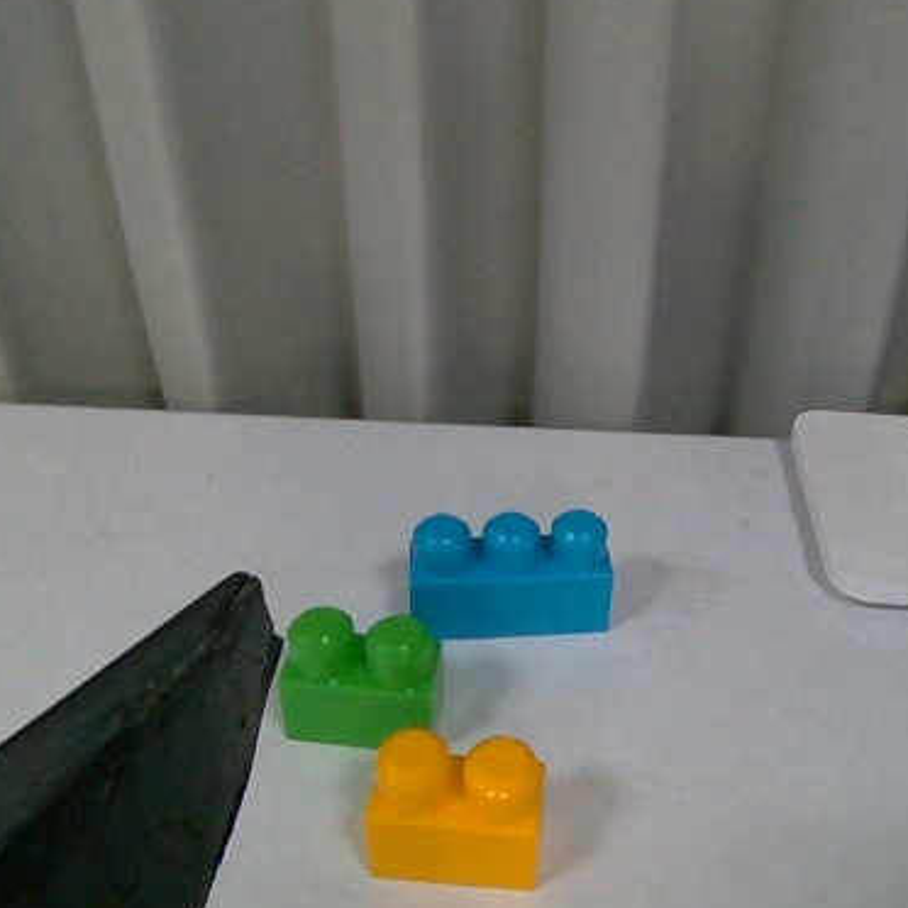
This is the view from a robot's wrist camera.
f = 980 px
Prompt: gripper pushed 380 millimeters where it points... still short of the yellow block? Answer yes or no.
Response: No.

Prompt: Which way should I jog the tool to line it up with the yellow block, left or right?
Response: Left.

